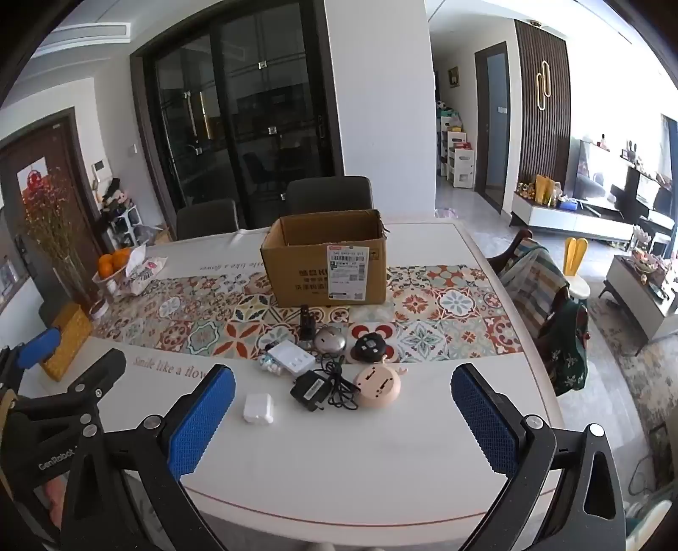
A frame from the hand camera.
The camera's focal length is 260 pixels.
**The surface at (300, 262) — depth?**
Around 47.4 cm.

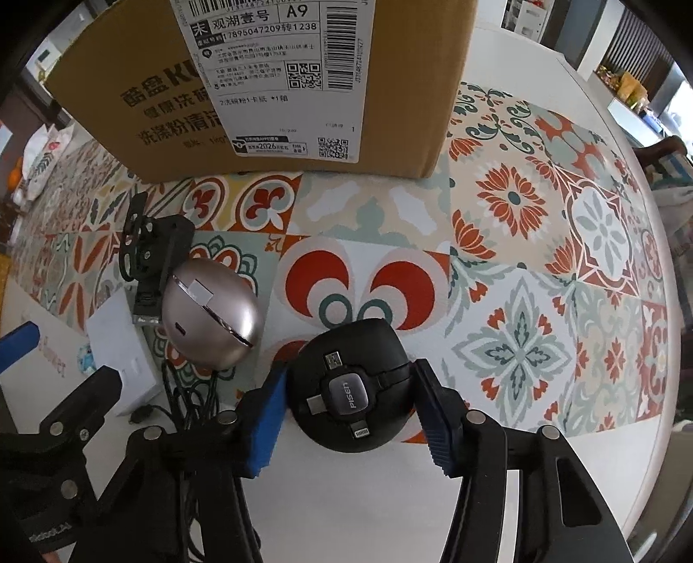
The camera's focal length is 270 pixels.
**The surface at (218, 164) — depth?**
Around 14.8 cm.

